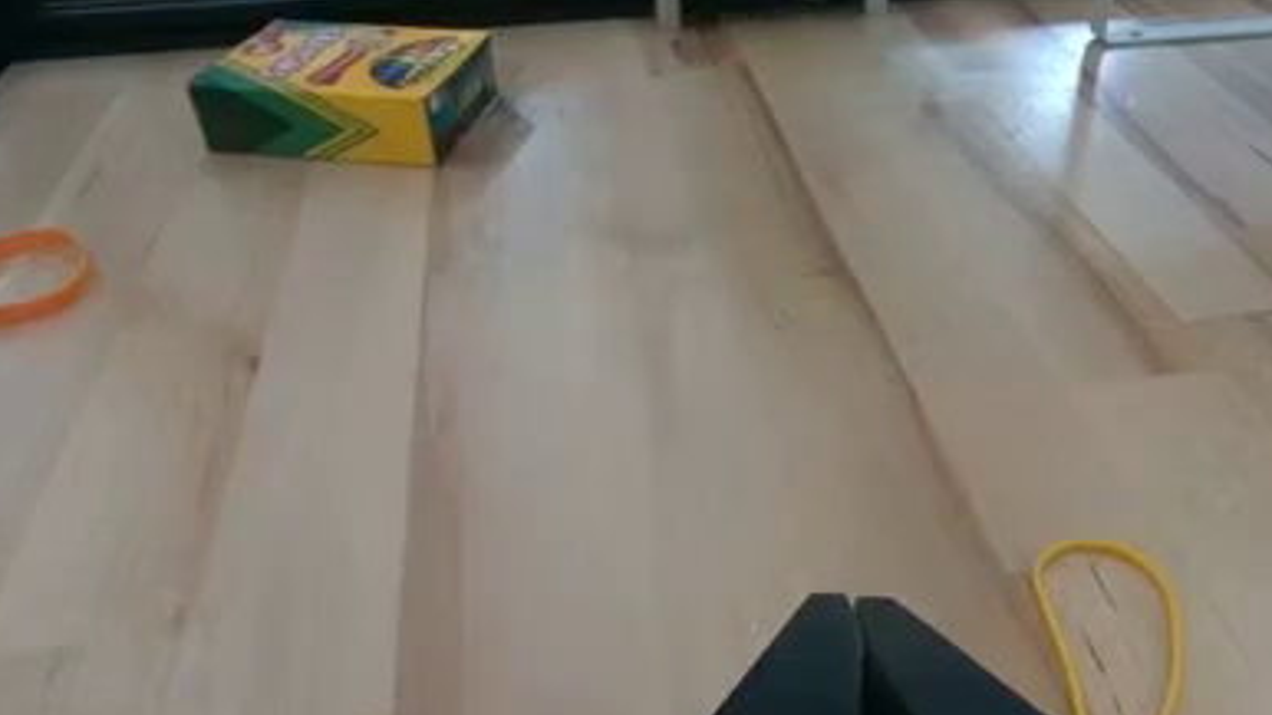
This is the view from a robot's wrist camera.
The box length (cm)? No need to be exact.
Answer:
11
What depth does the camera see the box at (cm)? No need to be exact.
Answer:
40
